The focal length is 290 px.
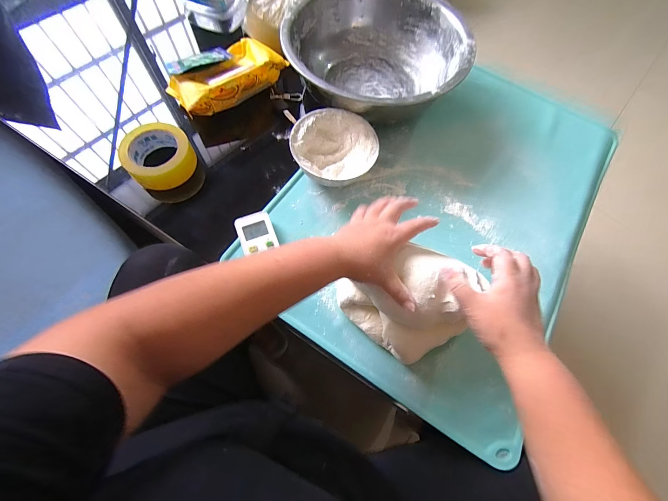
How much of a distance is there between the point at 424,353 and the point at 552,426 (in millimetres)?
165

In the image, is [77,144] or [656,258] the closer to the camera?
[656,258]

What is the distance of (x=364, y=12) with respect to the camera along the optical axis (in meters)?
0.625

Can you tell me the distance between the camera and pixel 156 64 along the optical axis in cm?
214.2

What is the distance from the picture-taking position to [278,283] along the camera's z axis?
0.275 metres

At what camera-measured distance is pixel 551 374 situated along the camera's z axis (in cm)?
25.4

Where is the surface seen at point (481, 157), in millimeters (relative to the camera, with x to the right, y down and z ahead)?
(285, -179, 565)

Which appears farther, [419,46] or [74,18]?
[74,18]

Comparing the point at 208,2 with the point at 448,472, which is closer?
the point at 448,472

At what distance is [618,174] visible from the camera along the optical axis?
1696 millimetres

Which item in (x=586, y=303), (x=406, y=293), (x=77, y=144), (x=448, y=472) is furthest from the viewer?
(x=77, y=144)

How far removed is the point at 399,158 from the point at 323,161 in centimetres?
14.9

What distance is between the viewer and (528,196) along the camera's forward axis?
0.540 m

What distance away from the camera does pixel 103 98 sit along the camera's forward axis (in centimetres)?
199.6

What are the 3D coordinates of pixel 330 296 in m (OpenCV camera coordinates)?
(-0.005, 0.071, 0.448)

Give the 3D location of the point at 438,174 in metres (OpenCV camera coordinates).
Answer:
(0.195, -0.141, 0.546)

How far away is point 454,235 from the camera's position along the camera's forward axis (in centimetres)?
50.0

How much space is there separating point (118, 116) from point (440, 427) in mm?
2653

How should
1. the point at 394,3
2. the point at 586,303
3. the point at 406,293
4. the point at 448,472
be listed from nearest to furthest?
1. the point at 406,293
2. the point at 448,472
3. the point at 394,3
4. the point at 586,303

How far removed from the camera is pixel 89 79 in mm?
1911

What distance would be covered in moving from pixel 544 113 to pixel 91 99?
257.8cm

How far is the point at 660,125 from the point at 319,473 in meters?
2.442

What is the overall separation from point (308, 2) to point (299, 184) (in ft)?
1.183
